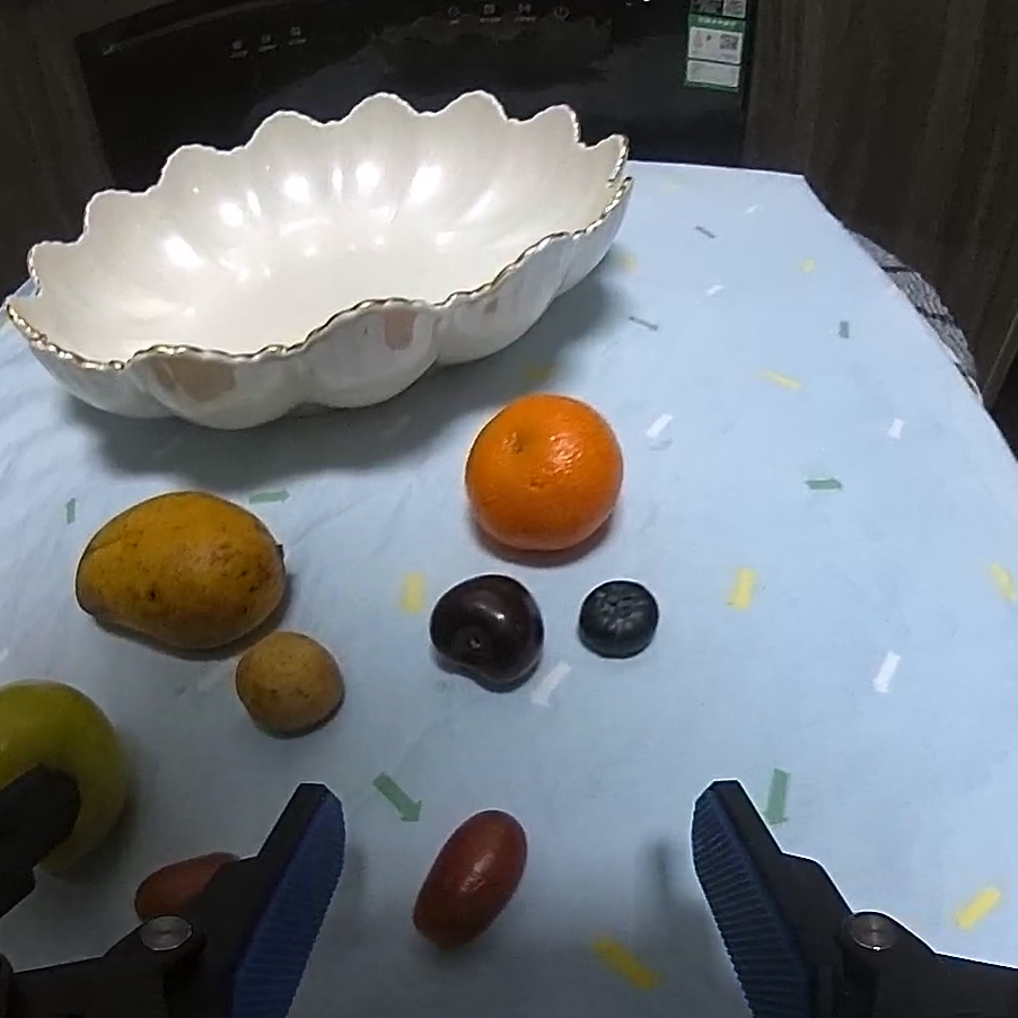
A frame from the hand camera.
The breadth of the blueberry at x=616, y=625 is about 2.1 centimeters.
The camera is separated from the mango at x=183, y=570 by 17.3 centimeters.
